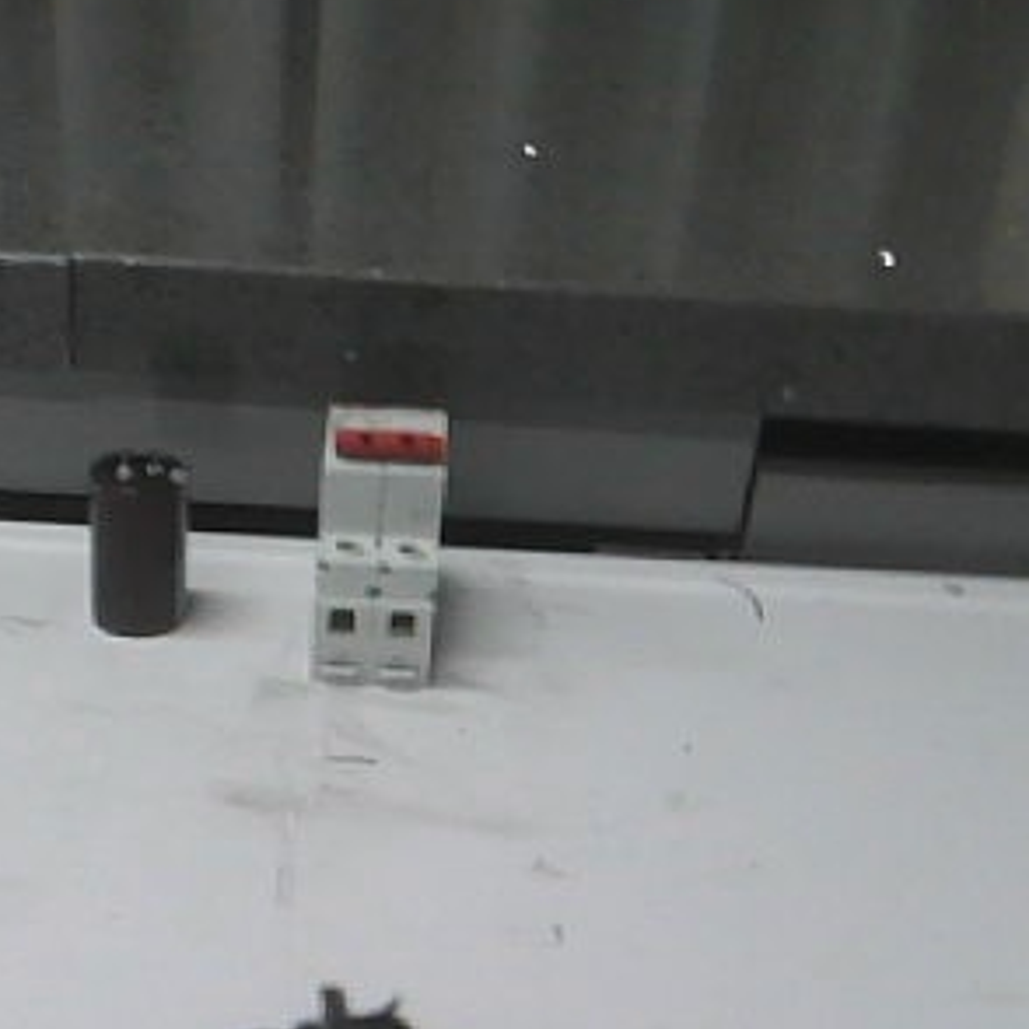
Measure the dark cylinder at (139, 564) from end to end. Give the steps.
Actual size ≈ 5.5 cm
Opposite edges: (139, 453), (139, 635)
Apparent size = 635 - 453 = 182 px
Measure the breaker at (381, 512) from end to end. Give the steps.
Actual size ≈ 7.8 cm
Opposite edges: (370, 679), (388, 410)
Apparent size = √((388 - 370)² + (679 - 410)²) = 270 px
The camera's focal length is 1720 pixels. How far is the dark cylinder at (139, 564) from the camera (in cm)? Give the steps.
Depth = focal length · actual size / apparent size = 1720 · 5.5 / 182 = 52.0 cm
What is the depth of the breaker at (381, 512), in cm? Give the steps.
Depth = focal length · actual size / apparent size = 1720 · 7.8 / 270 = 49.7 cm
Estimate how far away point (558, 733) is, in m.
0.491
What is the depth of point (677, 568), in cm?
57.9
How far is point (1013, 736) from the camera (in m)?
0.498
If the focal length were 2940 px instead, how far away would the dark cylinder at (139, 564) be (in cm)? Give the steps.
Depth = focal length · actual size / apparent size = 2940 · 5.5 / 182 = 88.8 cm
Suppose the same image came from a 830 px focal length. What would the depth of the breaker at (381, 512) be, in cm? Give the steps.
Depth = focal length · actual size / apparent size = 830 · 7.8 / 270 = 24.0 cm
